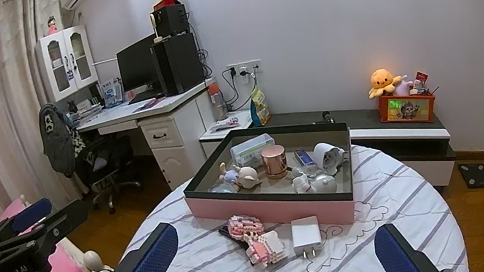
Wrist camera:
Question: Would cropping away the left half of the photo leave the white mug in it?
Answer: yes

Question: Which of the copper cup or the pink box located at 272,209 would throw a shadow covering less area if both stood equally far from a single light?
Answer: the copper cup

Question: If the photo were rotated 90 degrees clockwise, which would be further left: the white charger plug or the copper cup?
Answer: the white charger plug

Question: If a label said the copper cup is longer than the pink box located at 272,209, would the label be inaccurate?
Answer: yes

